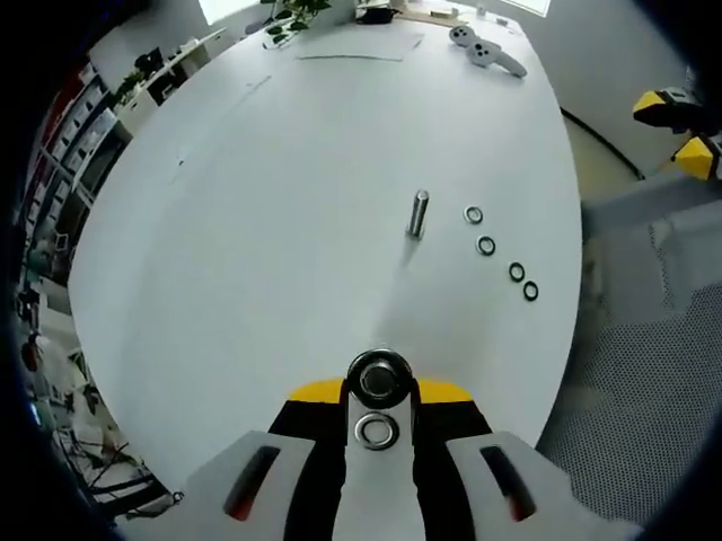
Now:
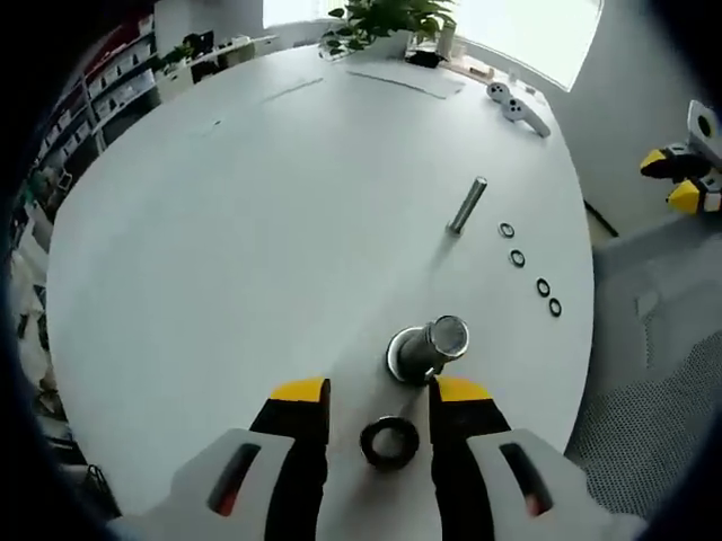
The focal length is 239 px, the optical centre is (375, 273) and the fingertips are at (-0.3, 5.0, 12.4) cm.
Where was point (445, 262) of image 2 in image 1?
[409, 266]
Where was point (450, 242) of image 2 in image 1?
[412, 246]
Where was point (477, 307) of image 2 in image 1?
[447, 305]
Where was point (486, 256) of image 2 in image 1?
[452, 250]
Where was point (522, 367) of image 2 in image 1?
[495, 358]
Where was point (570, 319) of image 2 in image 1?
[548, 301]
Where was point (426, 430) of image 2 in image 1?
[408, 432]
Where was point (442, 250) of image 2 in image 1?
[406, 255]
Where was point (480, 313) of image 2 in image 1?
[449, 311]
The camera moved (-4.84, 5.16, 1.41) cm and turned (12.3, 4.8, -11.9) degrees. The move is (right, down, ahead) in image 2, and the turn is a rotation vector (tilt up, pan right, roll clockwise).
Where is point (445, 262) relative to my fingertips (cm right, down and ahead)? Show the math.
Same point in image 1: (409, 266)
Lens distortion: small
With the camera's turn undone = (409, 266) rotated by (-12.3, -4.8, 11.9) degrees = (385, 323)
Disparity in y = 323 - 262 = 61 px
Pixels from centre = 323 - 273 = 50 px
Depth = (focal length · move down - pixels from centre · move ahead) / disparity = (239 · 5.16 - 50 · 1.41) / 61 = (1233.24 - 70.5) / 61 = 1162.74 / 61 = 19.1 cm
Right of the camera = (x - centre x) · depth / focal length = (445 - 375) · 19.1 / 239 = 5.6 cm
Down from the camera = (y - centre y) · depth / focal length = (262 - 273) · 19.1 / 239 = -0.9 cm
Offset = (right, down, depth) - fingertips = (5.6, -0.9, 19.1) - (-0.3, 5.0, 12.4) = (5.9, -5.9, 6.7) cm
If I closed now, would that point be between the fingertips? no
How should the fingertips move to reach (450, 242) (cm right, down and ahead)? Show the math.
Same point in image 1: (412, 246)
Lens distortion: small
With the camera's turn undone = (412, 246) rotated by (-12.3, -4.8, 11.9) degrees = (391, 303)
Disparity in y = 303 - 242 = 61 px
Pixels from centre = 303 - 273 = 30 px
Depth = (focal length · move down - pixels from centre · move ahead) / disparity = (239 · 5.16 - 30 · 1.41) / 61 = (1233.24 - 42.3) / 61 = 1190.94 / 61 = 19.5 cm
Right of the camera ≈ 6.4 cm
Down from the camera ≈ -2.6 cm
Offset = (right, down, depth) - fingertips = (6.4, -2.6, 19.5) - (-0.3, 5.0, 12.4) = (6.7, -7.6, 7.1) cm
If I closed now, would that point be between the fingertips? no
